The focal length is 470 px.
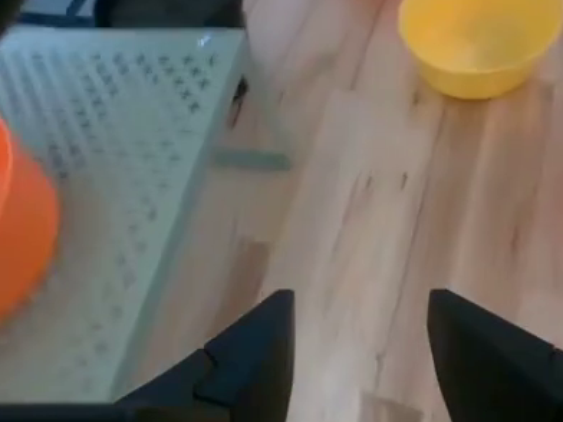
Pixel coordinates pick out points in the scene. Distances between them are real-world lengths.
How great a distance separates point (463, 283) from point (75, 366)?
23.4 cm

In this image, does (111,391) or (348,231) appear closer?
(111,391)

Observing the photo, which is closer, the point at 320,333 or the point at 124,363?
the point at 124,363

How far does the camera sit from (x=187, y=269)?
0.373 meters

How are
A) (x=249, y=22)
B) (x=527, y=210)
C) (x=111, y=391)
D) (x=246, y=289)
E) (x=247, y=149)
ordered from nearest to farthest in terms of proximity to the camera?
(x=111, y=391) < (x=527, y=210) < (x=246, y=289) < (x=247, y=149) < (x=249, y=22)

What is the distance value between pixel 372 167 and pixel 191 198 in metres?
0.174

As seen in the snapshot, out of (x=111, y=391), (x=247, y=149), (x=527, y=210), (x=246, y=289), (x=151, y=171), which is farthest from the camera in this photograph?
(x=247, y=149)

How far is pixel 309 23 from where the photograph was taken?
45.4cm

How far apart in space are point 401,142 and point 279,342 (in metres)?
0.308

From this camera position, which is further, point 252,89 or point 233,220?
point 252,89

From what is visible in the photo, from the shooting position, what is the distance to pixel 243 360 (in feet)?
0.231

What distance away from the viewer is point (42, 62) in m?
0.309

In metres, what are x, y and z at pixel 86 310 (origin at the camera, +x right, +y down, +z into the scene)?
(-0.088, 0.046, 0.217)

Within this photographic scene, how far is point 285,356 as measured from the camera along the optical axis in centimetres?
8.9

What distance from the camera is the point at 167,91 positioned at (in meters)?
0.266

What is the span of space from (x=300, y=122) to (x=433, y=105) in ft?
0.364

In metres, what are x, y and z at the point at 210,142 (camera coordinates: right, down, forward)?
(-0.036, -0.035, 0.248)

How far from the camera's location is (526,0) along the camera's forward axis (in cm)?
35.5

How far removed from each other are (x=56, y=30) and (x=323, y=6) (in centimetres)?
24.8

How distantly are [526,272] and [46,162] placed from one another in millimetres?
299

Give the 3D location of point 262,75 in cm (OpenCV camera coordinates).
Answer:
(-1.7, -12.6, 44.2)

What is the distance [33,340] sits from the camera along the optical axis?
218 mm

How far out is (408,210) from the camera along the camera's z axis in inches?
13.33
